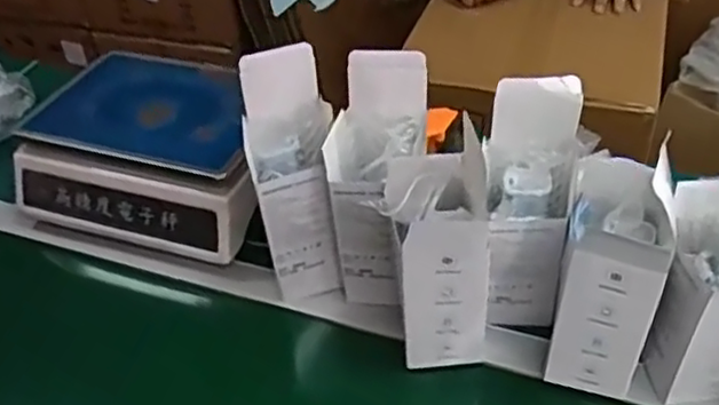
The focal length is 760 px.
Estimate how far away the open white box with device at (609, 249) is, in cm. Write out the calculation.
Edge pixels: (668, 133), (624, 397)
True size ≈ 22.4 cm
Size in pixels = √((668 - 624)² + (397 - 133)²) = 268 px
Depth = focal length × true size / size in pixels = 760 × 22.4 / 268 = 63.5 cm
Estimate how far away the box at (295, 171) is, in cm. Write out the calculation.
Edge pixels: (282, 47), (297, 300)
True size ≈ 24.5 cm
Size in pixels = √((297 - 282)² + (300 - 47)²) = 253 px
Depth = focal length × true size / size in pixels = 760 × 24.5 / 253 = 73.6 cm
